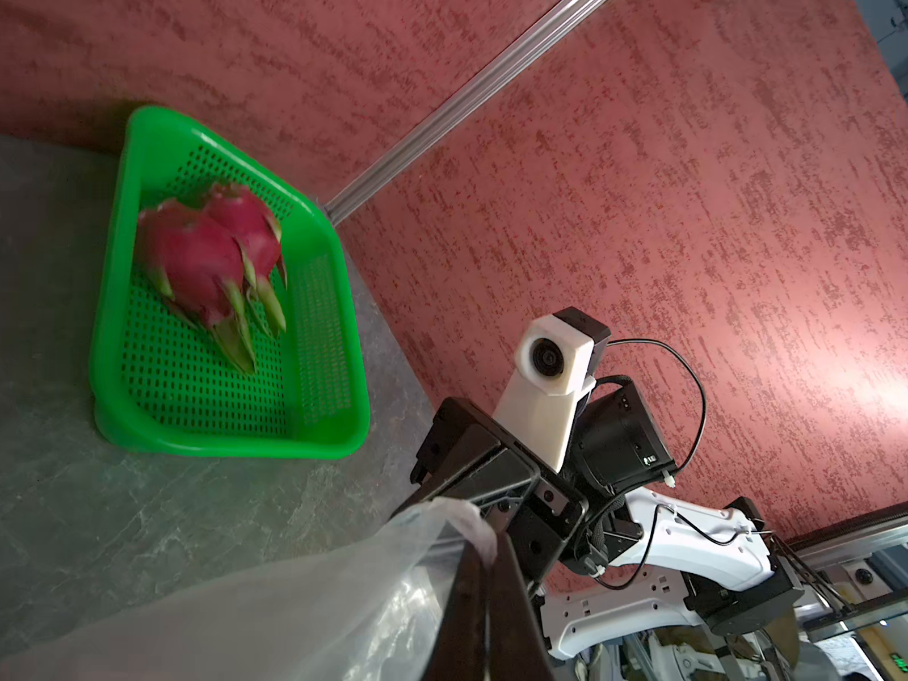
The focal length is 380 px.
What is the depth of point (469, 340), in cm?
83.7
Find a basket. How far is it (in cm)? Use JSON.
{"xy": [175, 403], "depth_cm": 38.1}
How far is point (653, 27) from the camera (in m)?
0.66
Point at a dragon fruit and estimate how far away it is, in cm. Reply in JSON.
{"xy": [186, 249], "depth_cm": 37.9}
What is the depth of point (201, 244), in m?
0.39
